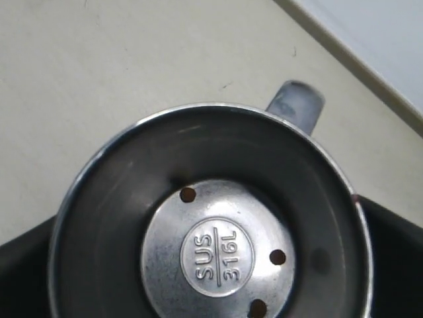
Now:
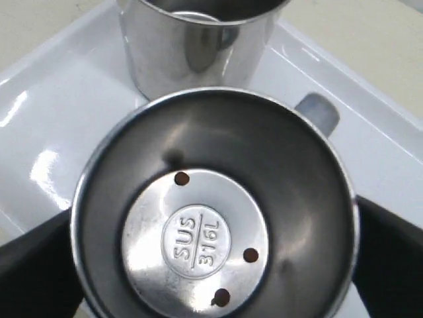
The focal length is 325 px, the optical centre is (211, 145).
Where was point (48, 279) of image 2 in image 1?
on the gripper
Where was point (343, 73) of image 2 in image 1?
out of view
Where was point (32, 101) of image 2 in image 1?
out of view
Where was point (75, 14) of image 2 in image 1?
out of view
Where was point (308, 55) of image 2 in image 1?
out of view
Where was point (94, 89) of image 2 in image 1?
out of view
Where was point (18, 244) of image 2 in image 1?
on the gripper
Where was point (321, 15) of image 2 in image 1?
out of view
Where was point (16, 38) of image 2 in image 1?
out of view
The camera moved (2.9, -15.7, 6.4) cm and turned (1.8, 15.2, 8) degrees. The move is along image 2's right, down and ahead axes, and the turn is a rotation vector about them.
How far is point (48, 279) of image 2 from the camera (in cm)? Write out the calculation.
In image 1: it moves with the camera, so can't triangulate
Depth ≈ 8.5 cm
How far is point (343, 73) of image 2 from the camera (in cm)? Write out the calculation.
In image 1: out of view, so can't triangulate
Depth ≈ 22.9 cm
